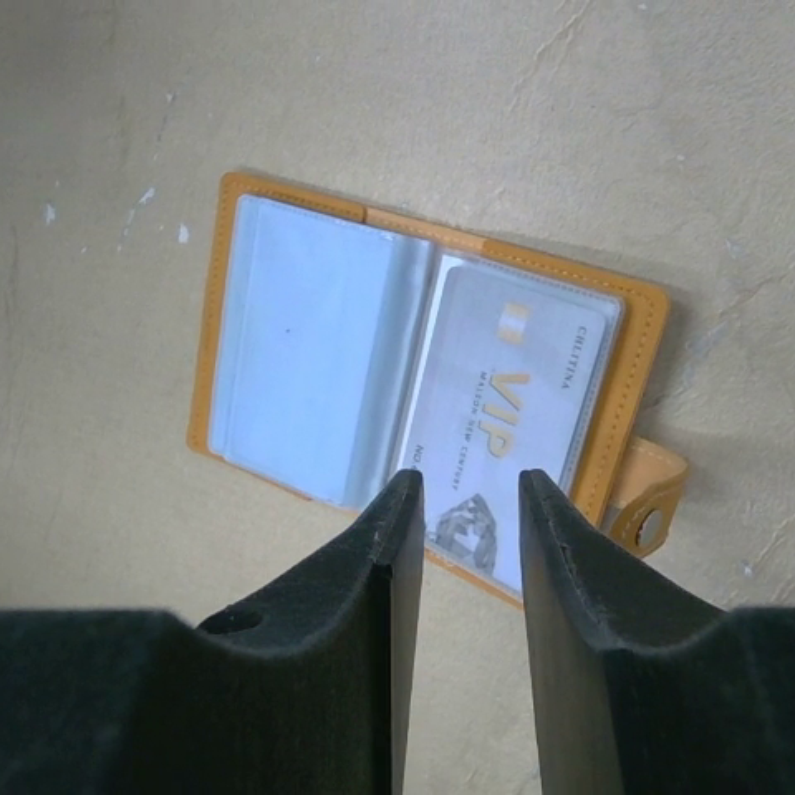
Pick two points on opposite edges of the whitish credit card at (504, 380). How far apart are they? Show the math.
Real size ≈ 9.0 cm
Opposite edges: (454, 559), (534, 277)
Size in pixels = √((534 − 454)² + (559 − 277)²) = 293 px
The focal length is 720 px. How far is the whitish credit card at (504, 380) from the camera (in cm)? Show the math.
Depth = focal length × real size / size in pixels = 720 × 9.0 / 293 = 22.1 cm
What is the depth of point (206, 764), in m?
0.04
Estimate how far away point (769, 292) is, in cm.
18.9
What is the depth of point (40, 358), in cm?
30.6
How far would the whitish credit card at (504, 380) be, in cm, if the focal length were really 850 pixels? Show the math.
Depth = focal length × real size / size in pixels = 850 × 9.0 / 293 = 26.1 cm
